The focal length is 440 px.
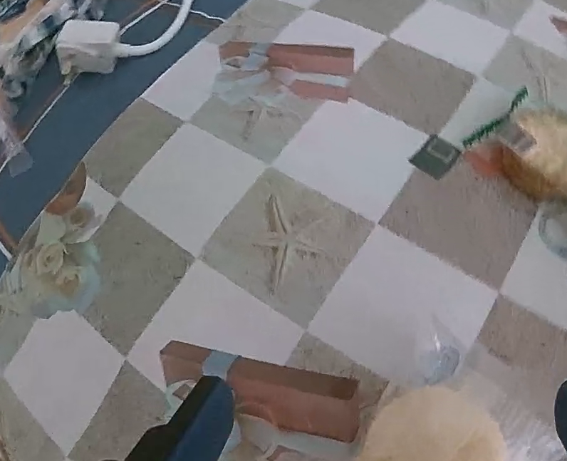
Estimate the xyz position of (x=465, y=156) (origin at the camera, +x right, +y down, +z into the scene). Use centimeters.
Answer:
(9.4, -4.1, 21.5)

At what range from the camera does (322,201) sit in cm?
21.6

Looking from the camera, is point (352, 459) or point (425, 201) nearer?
point (352, 459)

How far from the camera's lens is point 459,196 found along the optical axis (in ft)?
0.673

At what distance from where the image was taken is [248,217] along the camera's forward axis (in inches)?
8.64

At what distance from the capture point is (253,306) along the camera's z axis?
7.82 inches

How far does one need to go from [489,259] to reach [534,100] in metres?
0.115

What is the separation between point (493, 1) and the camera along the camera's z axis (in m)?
0.273

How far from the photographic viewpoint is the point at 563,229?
187 millimetres

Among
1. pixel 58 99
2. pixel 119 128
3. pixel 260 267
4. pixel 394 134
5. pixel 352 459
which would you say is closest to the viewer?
pixel 352 459

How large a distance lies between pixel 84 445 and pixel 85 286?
82mm

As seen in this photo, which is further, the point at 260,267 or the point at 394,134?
the point at 394,134

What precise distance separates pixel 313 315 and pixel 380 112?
0.395 ft

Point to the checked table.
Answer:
[293, 227]

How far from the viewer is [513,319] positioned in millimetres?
173

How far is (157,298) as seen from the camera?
0.686 feet

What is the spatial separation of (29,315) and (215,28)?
224 mm

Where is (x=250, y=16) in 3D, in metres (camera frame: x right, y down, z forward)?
(-0.032, -0.157, 0.296)
